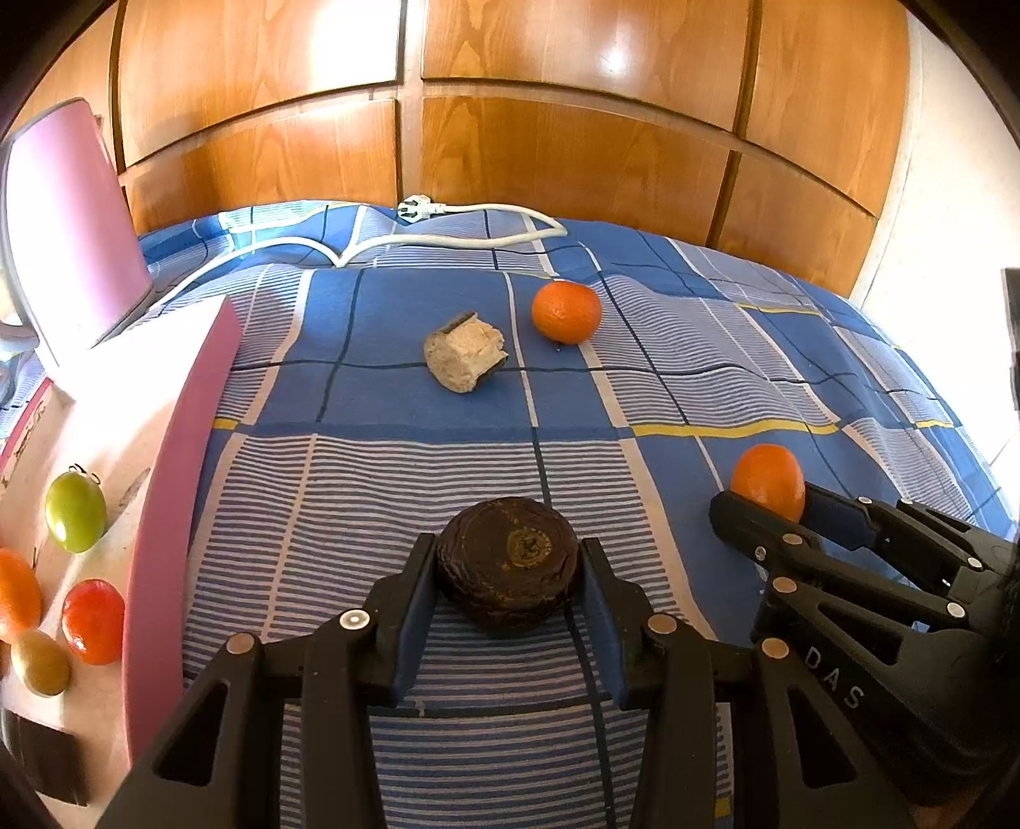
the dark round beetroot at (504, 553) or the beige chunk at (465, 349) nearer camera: The dark round beetroot.
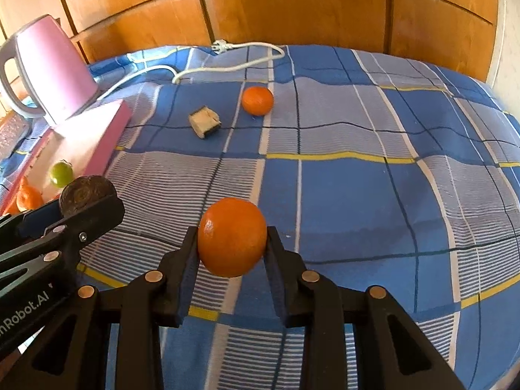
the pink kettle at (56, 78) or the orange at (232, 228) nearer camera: The orange.
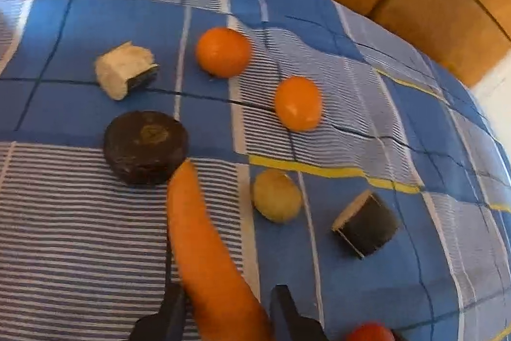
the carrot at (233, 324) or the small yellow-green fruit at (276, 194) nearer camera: The carrot.
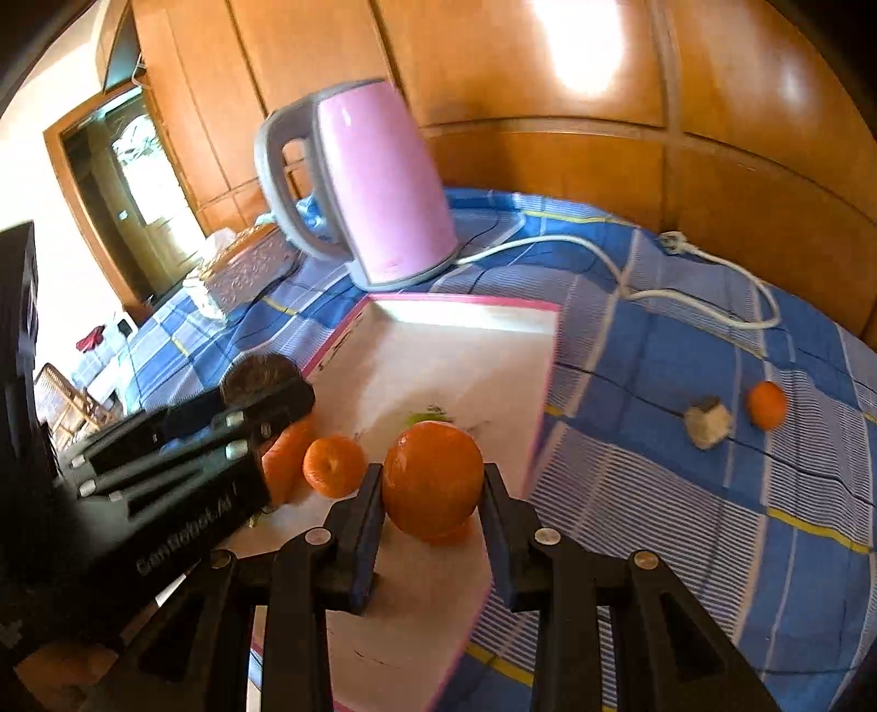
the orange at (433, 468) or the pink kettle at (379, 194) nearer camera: The orange.
